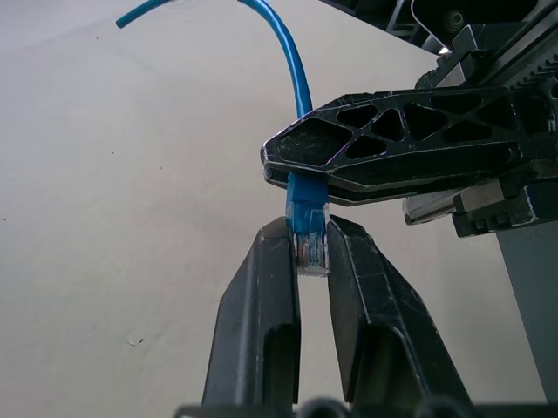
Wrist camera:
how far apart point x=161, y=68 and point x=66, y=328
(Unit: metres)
0.200 m

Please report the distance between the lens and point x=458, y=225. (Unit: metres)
0.107 m

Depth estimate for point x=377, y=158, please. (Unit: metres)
0.085 m

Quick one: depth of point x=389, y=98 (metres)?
0.090 m

